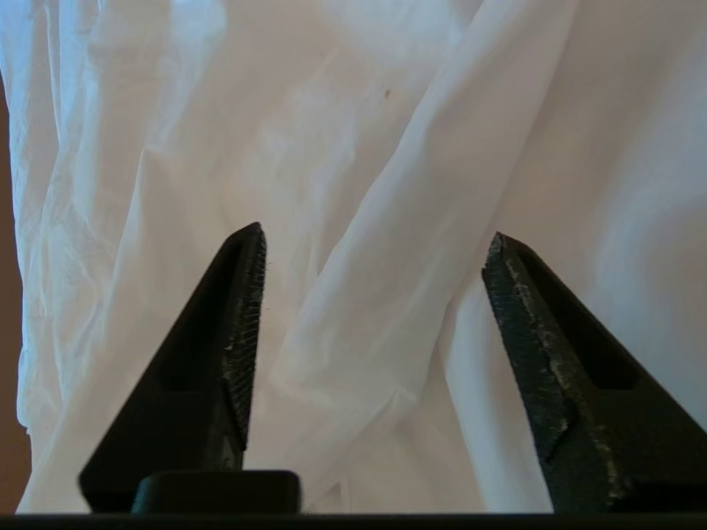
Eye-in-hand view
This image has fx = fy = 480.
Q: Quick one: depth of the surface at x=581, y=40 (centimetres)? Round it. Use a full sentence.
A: The camera is separated from the surface at x=581, y=40 by 15 cm.
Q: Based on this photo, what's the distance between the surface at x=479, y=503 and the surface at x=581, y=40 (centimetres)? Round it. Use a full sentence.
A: From the surface at x=479, y=503 to the surface at x=581, y=40 it is 16 cm.
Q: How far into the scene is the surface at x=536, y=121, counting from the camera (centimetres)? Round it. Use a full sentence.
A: The surface at x=536, y=121 lies at roughly 16 cm from the camera.
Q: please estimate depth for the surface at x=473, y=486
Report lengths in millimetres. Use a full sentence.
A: The surface at x=473, y=486 has a depth from the camera of 181 mm.
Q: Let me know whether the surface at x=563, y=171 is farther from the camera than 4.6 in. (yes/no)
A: yes
